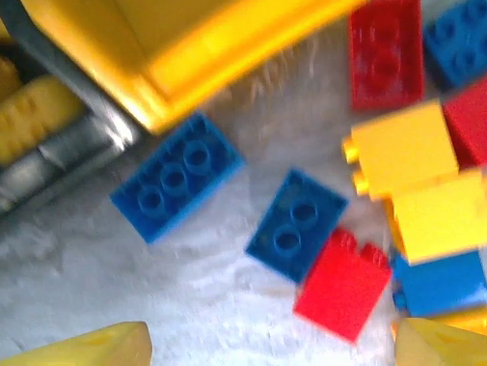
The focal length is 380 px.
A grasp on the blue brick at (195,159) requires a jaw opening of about 0.034 m.
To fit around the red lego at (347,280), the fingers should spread 0.032 m.
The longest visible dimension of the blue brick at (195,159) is 0.065 m.
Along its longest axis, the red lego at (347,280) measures 0.045 m.
